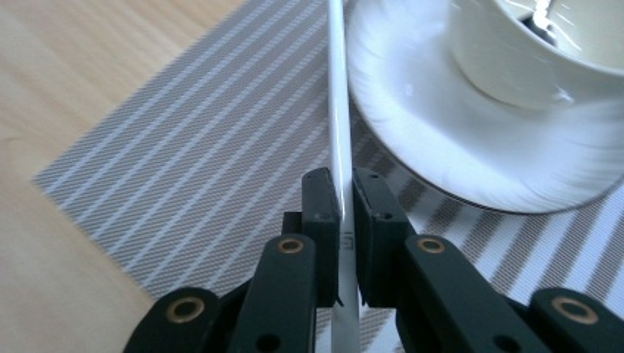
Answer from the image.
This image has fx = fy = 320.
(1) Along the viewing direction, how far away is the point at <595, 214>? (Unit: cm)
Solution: 19.2 cm
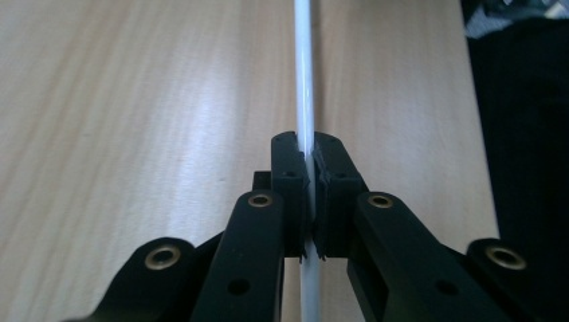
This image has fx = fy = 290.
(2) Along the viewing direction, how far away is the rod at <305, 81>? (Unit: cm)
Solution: 10.9 cm
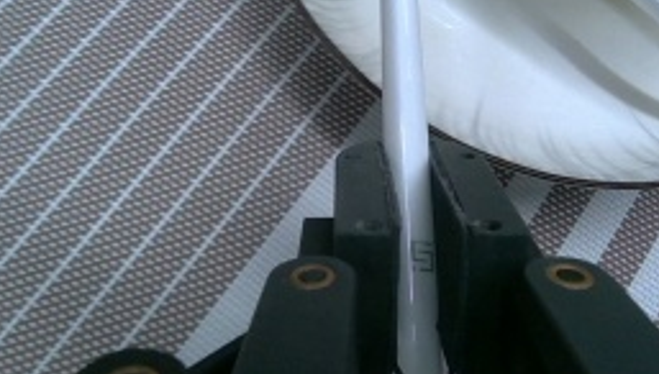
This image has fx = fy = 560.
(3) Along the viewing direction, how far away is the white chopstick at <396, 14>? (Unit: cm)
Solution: 12.1 cm
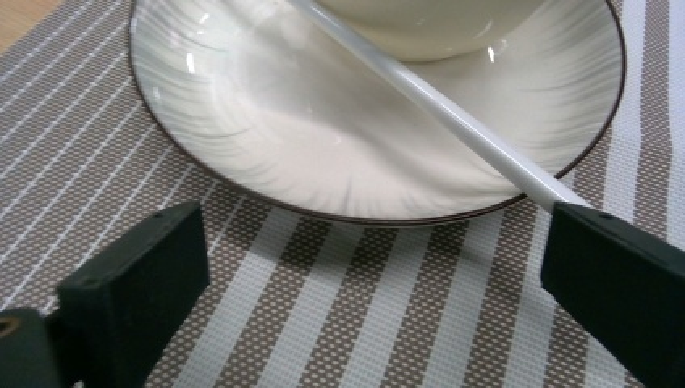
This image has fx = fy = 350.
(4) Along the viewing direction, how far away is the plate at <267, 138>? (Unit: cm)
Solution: 13.2 cm
